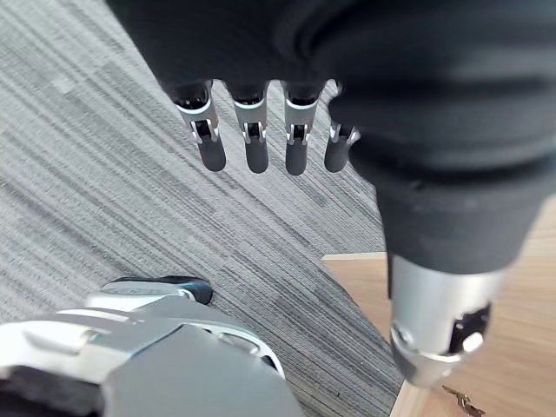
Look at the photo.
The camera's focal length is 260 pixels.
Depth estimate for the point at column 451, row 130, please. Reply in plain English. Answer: I'd estimate 1.4 inches.
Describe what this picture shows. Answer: A black and silver robotic hand hangs over a grey striped carpet, with a white and grey robot part at the lower left and a light wooden surface at the lower right.
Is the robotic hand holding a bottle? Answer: No, it isn't
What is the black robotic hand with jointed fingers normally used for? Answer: Gripping and handling objects
